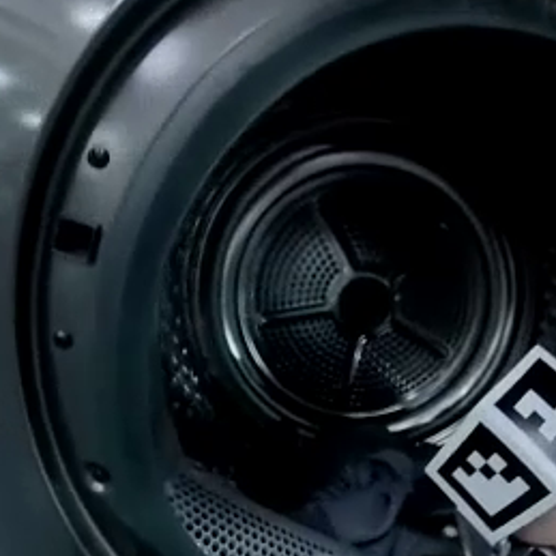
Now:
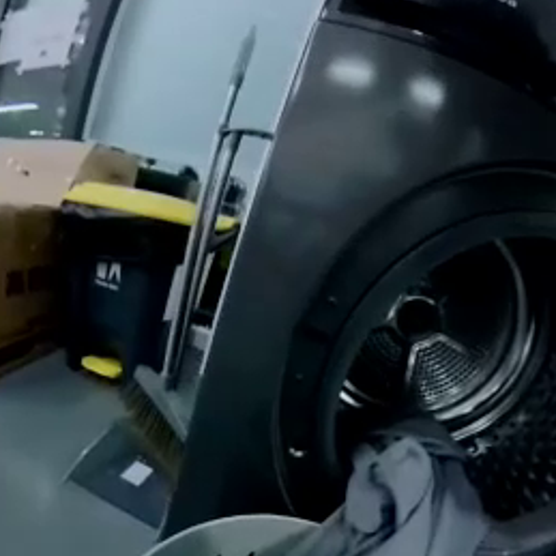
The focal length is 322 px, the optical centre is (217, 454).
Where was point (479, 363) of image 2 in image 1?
[446, 358]
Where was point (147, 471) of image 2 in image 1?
hidden
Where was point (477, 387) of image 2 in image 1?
[443, 388]
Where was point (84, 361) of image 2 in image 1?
out of view
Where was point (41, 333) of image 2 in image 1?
out of view
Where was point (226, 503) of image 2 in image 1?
out of view
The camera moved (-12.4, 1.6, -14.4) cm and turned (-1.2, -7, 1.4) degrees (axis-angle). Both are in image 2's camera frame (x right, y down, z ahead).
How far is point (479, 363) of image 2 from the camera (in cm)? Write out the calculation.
In image 1: (446, 358)
Lens distortion: too large to triangulate
Depth ≈ 59.2 cm
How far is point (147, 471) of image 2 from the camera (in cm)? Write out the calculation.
In image 1: hidden, so can't triangulate
Depth ≈ 73.7 cm
